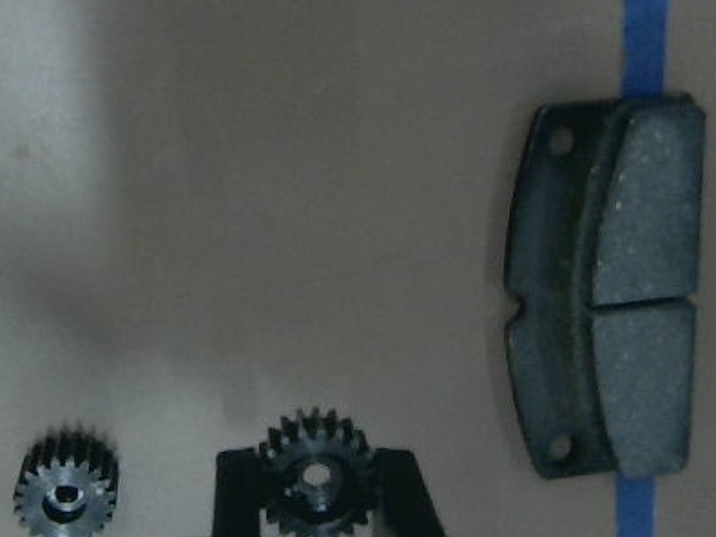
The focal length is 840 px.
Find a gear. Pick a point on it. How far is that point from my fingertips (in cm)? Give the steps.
Where the fingertips would meet: pixel (314, 502), depth ≈ 16.0 cm
Gear: pixel (66, 488), depth ≈ 18.2 cm
Forward = object depth - fingertip depth = 18.2 - 16.0 = 2.2 cm
Right of the fingertips ≈ -5.2 cm
Down from the fingertips ≈ 0.5 cm
Total distance = √(forward² + right² + down²) = √(2.2² + (-5.2)² + 0.5²) = 5.7 cm
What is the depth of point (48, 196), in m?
0.172
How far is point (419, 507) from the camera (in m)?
0.130
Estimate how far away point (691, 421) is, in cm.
19.2
